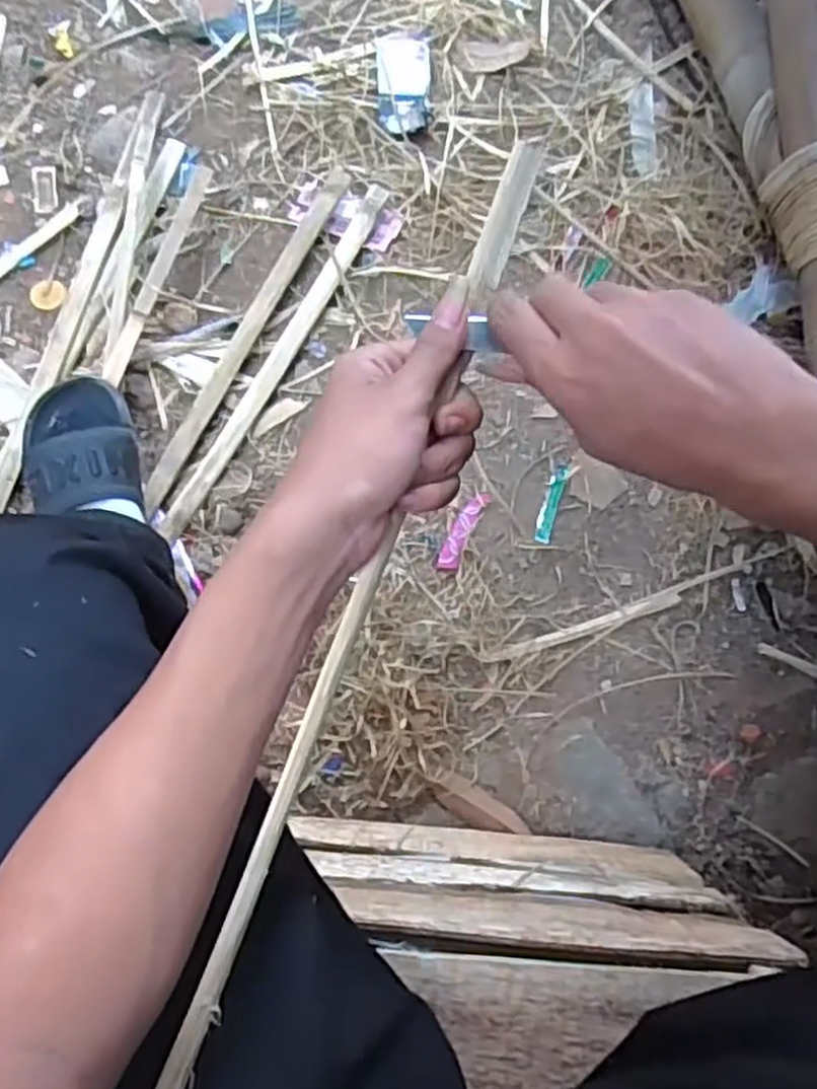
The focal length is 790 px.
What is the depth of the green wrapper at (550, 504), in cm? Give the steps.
Endpoints: (564, 464), (539, 544)
Real span ≈ 9.4 cm
Apparent span = √((564 - 539)² + (544 - 464)²) = 84 px
Depth = focal length · real span / apparent span = 790 · 9.4 / 84 = 88.4 cm
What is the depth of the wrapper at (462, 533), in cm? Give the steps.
Endpoints: (478, 493), (443, 572)
Real span ≈ 9.4 cm
Apparent span = √((478 - 443)² + (572 - 493)²) = 86 px
Depth = focal length · real span / apparent span = 790 · 9.4 / 86 = 86.3 cm
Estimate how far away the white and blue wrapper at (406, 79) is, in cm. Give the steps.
Endpoints: (400, 34), (405, 137)
Real span ≈ 12.1 cm
Apparent span = √((405 - 400)² + (137 - 34)²) = 103 px
Depth = focal length · real span / apparent span = 790 · 12.1 / 103 = 92.8 cm
